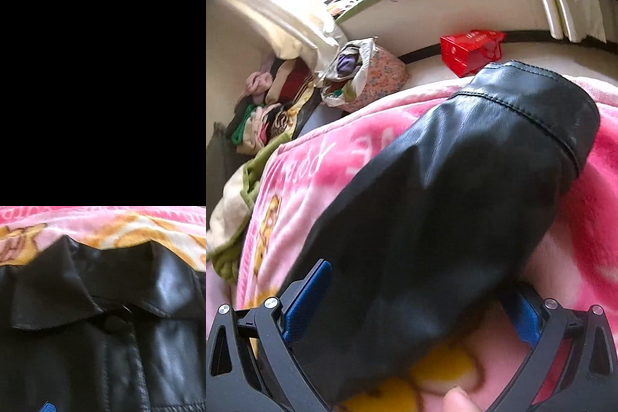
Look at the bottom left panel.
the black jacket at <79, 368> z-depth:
15.2 centimeters
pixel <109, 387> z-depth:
14.2 centimeters
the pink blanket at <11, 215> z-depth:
39.3 centimeters
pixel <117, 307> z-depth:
18.2 centimeters
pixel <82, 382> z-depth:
14.4 centimeters
